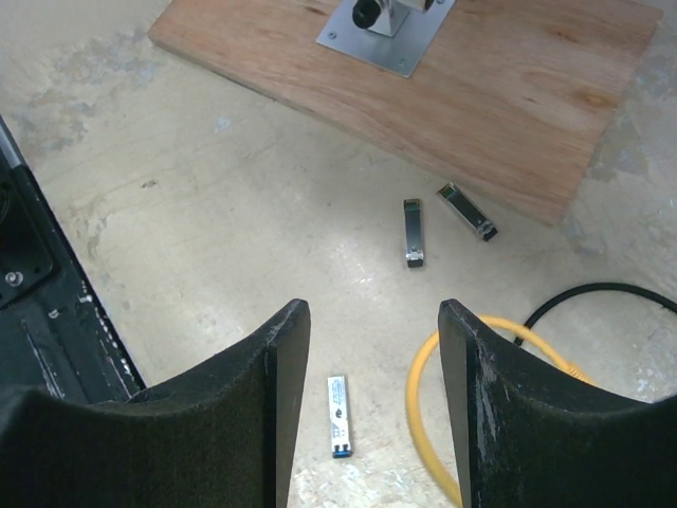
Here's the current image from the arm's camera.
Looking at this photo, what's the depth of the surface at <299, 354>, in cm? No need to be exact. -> 13cm
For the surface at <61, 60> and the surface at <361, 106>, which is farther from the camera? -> the surface at <61, 60>
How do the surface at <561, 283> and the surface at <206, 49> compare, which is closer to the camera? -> the surface at <561, 283>
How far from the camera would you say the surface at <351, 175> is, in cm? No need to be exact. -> 41cm
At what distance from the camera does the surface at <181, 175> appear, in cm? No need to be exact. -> 44cm
